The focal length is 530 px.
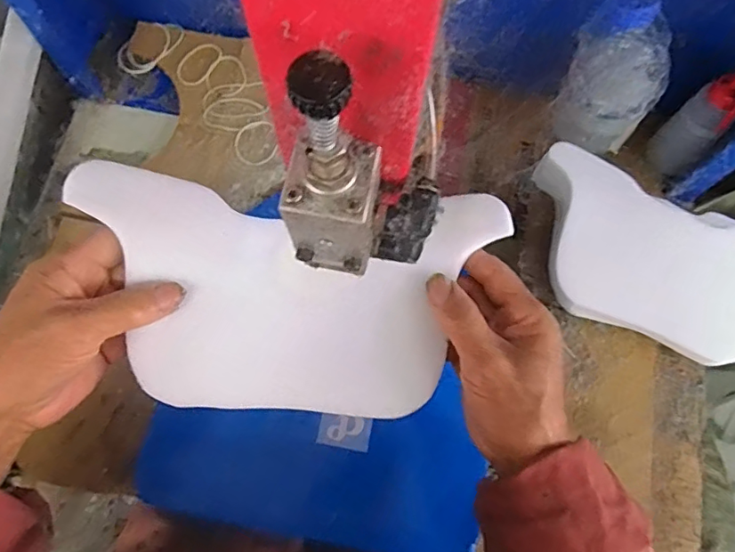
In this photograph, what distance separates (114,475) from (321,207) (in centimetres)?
38.9

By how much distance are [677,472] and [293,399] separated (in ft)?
1.252

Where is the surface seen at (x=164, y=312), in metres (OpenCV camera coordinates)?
(-0.119, 0.021, 0.312)

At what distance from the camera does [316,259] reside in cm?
25.3

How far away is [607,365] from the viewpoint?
50.4cm

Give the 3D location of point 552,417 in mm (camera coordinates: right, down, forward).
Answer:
(103, 79, 298)

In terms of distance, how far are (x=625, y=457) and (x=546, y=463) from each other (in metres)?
0.241

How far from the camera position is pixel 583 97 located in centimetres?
49.1

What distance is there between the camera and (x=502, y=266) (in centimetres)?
33.8

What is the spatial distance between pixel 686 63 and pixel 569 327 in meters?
0.269

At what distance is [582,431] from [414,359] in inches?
9.88

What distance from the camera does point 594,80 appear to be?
47.0cm

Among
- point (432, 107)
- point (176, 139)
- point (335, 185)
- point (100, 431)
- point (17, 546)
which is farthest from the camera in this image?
point (176, 139)

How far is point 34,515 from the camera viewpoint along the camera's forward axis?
0.326m

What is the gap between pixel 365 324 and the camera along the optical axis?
12.91 inches

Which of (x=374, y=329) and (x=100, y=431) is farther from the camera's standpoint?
(x=100, y=431)

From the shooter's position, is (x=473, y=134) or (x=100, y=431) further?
(x=473, y=134)

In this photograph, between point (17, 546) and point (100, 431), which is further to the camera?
point (100, 431)

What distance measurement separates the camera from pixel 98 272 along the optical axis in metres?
0.315

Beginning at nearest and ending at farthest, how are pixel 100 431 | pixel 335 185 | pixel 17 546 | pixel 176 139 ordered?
1. pixel 335 185
2. pixel 17 546
3. pixel 100 431
4. pixel 176 139

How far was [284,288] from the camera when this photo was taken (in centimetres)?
32.8

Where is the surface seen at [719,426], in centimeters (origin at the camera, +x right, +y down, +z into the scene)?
(48.8, 20.8, 74.0)

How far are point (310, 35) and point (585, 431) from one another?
44.8 cm
